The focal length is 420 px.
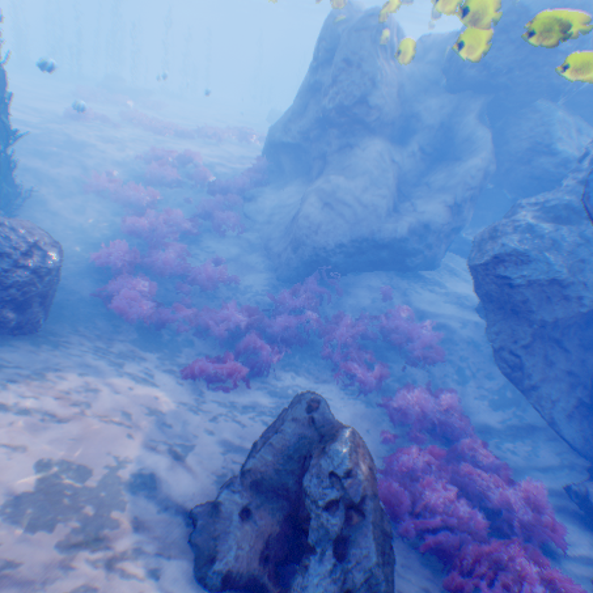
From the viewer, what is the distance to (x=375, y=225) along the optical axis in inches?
499

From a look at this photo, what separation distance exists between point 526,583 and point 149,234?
1208 cm

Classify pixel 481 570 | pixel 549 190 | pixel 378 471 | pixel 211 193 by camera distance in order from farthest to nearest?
1. pixel 211 193
2. pixel 549 190
3. pixel 378 471
4. pixel 481 570

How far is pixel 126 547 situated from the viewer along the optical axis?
4.27m

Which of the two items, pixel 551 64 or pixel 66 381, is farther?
pixel 551 64

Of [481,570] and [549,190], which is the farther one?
[549,190]

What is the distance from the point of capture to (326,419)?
509cm

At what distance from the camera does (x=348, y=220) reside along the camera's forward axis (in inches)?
498

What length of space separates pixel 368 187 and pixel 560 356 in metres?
7.00

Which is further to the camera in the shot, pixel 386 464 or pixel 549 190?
pixel 549 190

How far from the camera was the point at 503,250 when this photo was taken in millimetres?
8727

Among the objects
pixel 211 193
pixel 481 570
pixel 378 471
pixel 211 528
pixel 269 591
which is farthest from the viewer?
pixel 211 193

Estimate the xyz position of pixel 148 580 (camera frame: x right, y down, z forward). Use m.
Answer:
(-1.39, 2.65, 4.04)

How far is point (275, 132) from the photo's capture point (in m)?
16.2

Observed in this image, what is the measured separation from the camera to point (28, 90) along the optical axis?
1094 inches

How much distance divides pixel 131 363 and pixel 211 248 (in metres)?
6.19

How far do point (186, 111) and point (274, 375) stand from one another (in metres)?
31.2

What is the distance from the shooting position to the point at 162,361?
9222 millimetres

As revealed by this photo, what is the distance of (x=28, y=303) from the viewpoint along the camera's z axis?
780cm

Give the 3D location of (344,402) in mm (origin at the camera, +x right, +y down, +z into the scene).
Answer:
(1057, 2288, 9226)

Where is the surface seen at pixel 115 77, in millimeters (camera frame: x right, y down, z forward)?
(-14471, -17584, 32937)

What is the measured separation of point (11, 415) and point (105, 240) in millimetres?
8382

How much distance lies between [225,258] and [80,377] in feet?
23.8
